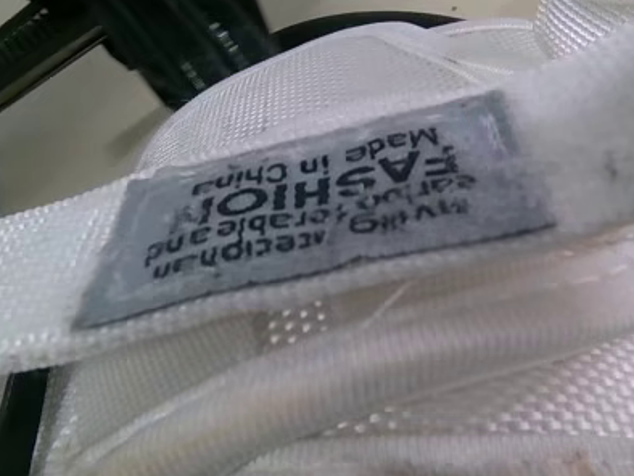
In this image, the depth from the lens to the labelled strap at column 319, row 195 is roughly 6.1 centimeters.
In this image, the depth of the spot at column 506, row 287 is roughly 5.7 centimeters.
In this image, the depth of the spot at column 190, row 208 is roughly 6.6 centimeters.
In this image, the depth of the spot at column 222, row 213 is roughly 6.4 centimeters.
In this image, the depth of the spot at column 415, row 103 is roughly 6.8 centimeters.
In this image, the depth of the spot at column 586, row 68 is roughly 6.1 centimeters.
